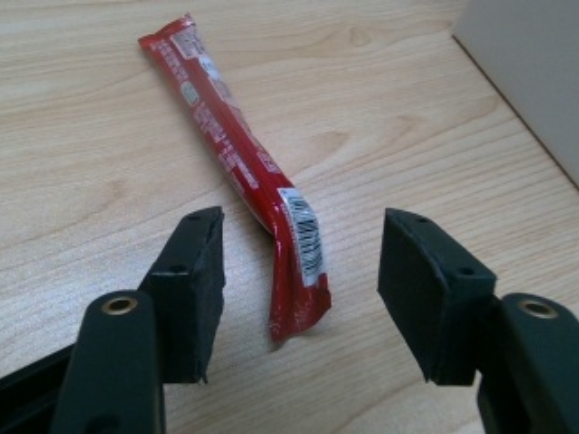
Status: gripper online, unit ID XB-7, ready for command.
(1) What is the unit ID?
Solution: XB-7
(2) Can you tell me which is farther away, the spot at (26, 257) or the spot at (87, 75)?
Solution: the spot at (87, 75)
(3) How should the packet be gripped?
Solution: Close the jaws gently around it so the wrapper doesn't tear or its contents get crushed.
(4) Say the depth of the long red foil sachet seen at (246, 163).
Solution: 13.8 cm
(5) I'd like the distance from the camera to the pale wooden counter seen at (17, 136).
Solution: 14.5 cm
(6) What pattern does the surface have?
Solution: Wood grain
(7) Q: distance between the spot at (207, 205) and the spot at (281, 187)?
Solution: 3.0 cm
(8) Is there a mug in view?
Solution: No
